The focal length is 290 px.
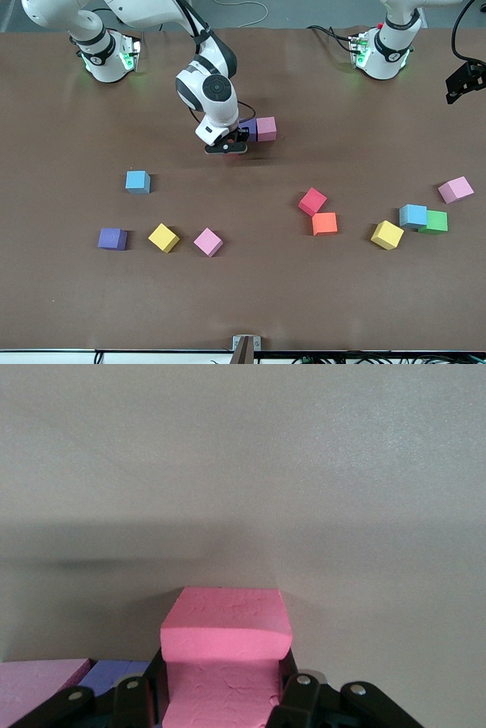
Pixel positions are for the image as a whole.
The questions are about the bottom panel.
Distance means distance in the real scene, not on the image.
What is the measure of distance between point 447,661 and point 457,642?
1.5 cm

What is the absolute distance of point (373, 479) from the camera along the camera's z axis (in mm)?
170

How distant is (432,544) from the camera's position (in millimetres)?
177

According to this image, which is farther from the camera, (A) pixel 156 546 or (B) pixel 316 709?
(A) pixel 156 546

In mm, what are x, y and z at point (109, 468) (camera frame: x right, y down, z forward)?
(-79, -46, 171)

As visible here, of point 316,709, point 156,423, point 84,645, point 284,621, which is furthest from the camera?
point 84,645

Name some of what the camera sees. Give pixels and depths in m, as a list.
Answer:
- red block [227, 631]: 0.127 m

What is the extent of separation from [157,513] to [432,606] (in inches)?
7.15

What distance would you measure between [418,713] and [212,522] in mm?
193

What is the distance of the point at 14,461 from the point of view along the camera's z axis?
0.171 m

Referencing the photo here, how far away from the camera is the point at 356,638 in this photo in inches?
7.52

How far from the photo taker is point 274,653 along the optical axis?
12.8 cm

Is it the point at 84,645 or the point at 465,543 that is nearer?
the point at 465,543

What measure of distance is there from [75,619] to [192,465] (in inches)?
5.01

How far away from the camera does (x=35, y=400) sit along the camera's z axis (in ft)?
0.539

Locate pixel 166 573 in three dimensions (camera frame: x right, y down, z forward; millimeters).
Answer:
(-49, 16, 183)

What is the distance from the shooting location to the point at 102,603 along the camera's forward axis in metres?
0.189

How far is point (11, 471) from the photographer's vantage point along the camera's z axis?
0.566 ft
